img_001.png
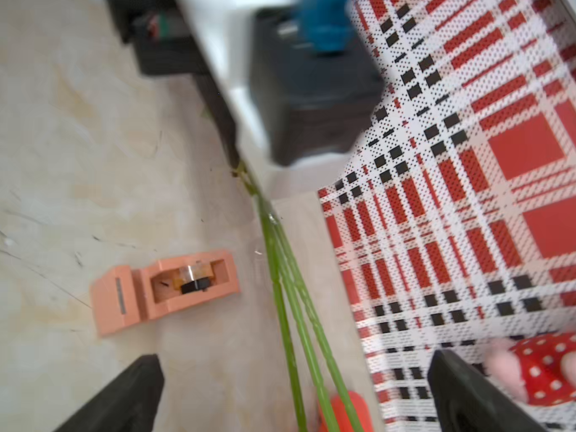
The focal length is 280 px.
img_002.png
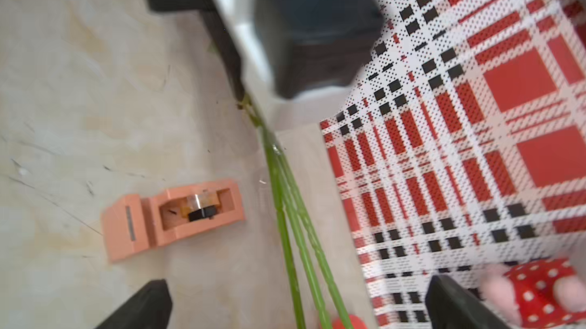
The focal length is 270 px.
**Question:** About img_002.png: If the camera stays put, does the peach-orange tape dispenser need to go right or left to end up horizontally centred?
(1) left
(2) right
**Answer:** 2

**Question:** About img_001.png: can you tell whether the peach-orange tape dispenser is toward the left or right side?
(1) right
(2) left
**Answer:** 2

